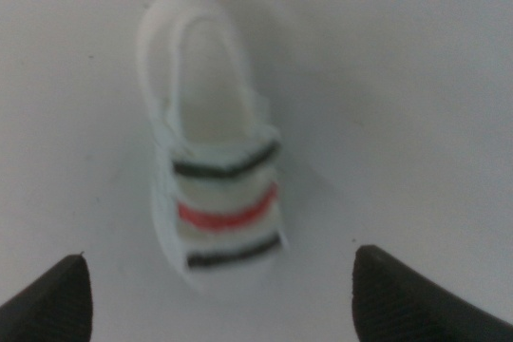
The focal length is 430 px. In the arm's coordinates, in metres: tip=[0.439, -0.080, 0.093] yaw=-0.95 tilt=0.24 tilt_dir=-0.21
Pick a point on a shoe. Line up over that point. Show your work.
Shoe: pixel (214, 161)
Going straight down, the gripper lands at: (196, 212)
Gap right in the image ~ 0.008 m
Gap up in the image ~ 0.020 m
Image right, in the arm's axes = (cos(yaw), sin(yaw)) = (cos(-0.95), sin(-0.95)) = (0.582, -0.813)
Image up, in the arm's axes = (-sin(yaw), cos(yaw)) = (0.813, 0.582)
Move = gap right * image right + gap up * image up = 0.008 * (0.582, -0.813) + 0.020 * (0.813, 0.582) = (0.021, 0.005) m
Target = tip + move = (0.439, -0.080) + (0.021, 0.005) = (0.460, -0.075) m
Length of the move = sqrt(0.021**2 + 0.005**2) = 0.022 m
Lined up to begin with (within 0.02 m)? 0.022 >= 0.02, so no
